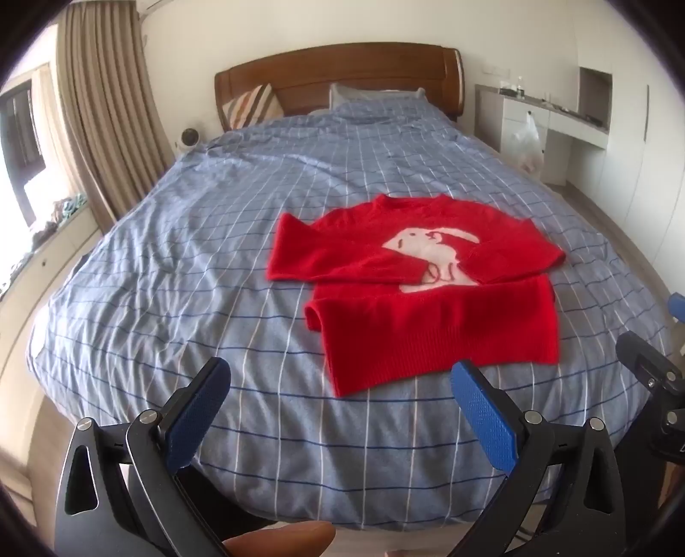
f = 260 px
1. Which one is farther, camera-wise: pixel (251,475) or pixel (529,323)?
pixel (529,323)
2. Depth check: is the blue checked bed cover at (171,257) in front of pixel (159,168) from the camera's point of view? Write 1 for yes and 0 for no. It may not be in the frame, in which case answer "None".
1
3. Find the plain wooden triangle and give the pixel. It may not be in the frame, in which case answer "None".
None
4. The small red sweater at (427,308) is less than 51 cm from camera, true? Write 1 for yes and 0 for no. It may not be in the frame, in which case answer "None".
1
